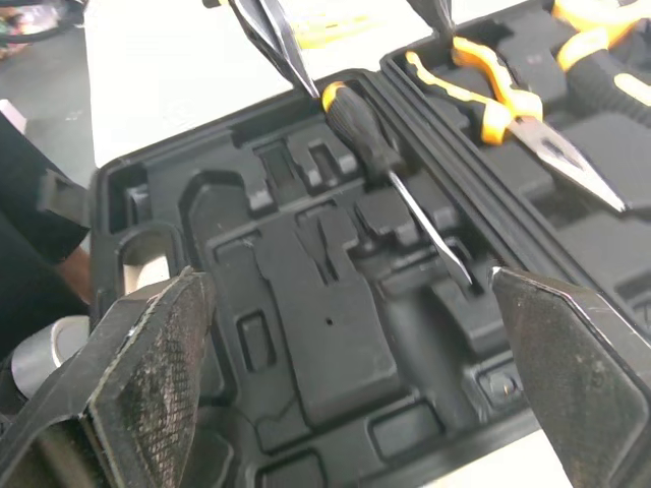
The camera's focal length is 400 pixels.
> how far the spot at (557, 294) from the spot at (112, 338)
I need it in centimeters. Tell me briefly.
They're about 7.7 centimeters apart.
> how far the spot at (136, 33) from the spot at (522, 104)
I need it in centimeters. Tell me briefly.
They're about 41.9 centimeters apart.
> how far the spot at (607, 116) from the spot at (52, 215)
I need it in centimeters. Tell me briefly.
They're about 29.2 centimeters apart.
> Depth-wise, the spot at (136, 33) or the spot at (52, 215): which comes first? Tell me briefly.
The spot at (52, 215) is nearer.
> the depth at the spot at (522, 104)? I need it in centimeters. Tell me briefly.
Somewhere near 21.1 centimeters.
> Say whether the spot at (607, 116) is located less than 10 centimeters from the camera that shot this. True or false?
False.
> How far is the spot at (557, 294) from me, looking through this camera? I need it in centimeters. Tell me briefly.
Somewhere near 7.3 centimeters.
> The spot at (112, 338) is it farther from camera than the spot at (280, 188)? True or false?
False.
